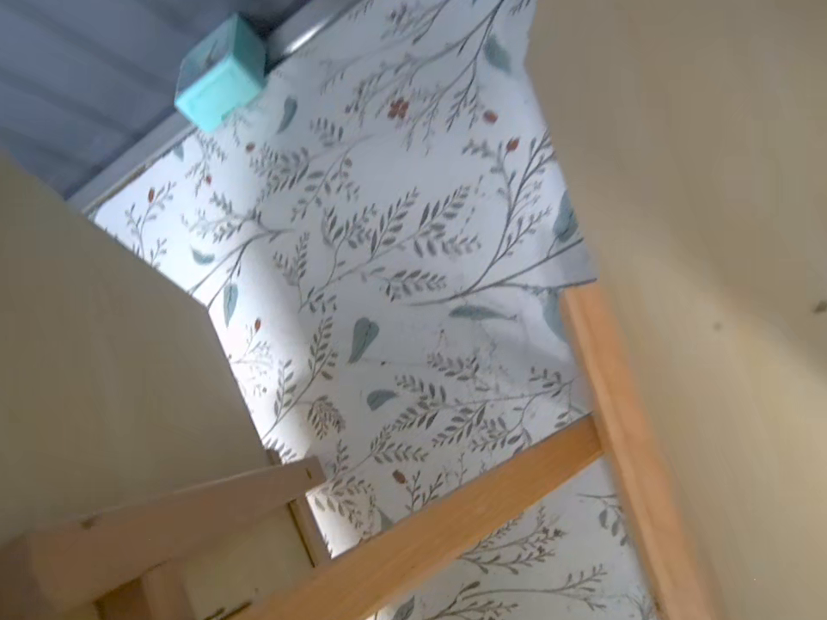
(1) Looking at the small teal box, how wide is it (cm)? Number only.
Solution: 7.5
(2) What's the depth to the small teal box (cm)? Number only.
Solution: 39.6
